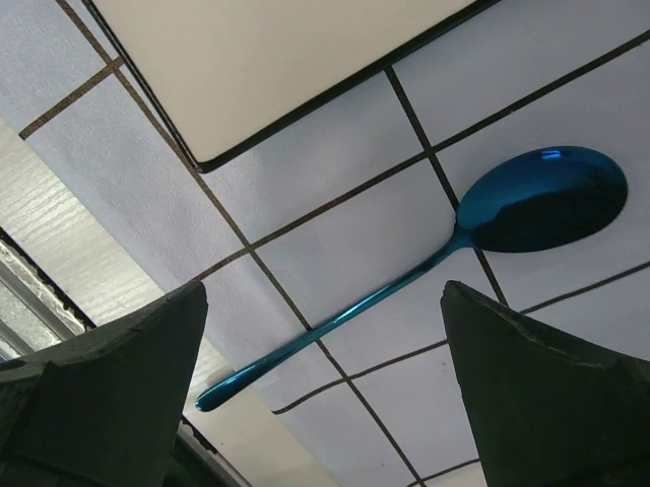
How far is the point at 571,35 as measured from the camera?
0.403ft

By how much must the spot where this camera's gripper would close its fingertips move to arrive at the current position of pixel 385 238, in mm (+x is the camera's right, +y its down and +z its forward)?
(25, -19, 11)

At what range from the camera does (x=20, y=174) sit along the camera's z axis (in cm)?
16.3

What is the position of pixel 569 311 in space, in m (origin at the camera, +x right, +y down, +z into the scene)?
(0.103, 0.029, 0.168)

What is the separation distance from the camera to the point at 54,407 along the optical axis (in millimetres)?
65

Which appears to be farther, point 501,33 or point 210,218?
point 210,218

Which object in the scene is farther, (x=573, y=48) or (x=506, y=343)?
(x=573, y=48)

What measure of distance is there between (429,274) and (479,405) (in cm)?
6.3

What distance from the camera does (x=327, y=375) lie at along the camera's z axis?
196mm

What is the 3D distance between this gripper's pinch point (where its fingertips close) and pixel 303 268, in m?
0.023

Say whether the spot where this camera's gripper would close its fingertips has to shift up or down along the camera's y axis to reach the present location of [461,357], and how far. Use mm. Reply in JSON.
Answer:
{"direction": "down", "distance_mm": 20}

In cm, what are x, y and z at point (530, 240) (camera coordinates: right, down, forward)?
(7.8, -0.1, 15.2)

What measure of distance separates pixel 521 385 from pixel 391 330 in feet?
0.307

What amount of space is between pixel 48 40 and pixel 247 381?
0.165 meters

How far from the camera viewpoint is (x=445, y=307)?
5.63 inches

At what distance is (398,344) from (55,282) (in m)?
0.165

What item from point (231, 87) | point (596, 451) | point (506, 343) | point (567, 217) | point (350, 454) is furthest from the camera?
point (350, 454)

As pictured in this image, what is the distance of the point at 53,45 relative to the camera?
0.138 m

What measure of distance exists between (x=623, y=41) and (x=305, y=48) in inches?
3.89

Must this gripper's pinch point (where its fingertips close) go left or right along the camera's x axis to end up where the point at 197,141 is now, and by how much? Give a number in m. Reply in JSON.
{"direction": "left", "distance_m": 0.039}

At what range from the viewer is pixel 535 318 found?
17.1cm

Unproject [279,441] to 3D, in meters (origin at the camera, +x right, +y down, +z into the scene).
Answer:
(-0.027, 0.112, 0.223)

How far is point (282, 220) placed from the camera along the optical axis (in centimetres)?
16.0

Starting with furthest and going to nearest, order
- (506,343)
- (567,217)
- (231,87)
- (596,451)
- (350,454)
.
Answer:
(350,454) > (567,217) > (231,87) > (506,343) > (596,451)

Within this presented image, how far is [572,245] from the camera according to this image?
0.154 meters

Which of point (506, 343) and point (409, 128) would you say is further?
point (409, 128)

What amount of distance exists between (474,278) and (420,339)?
0.126ft
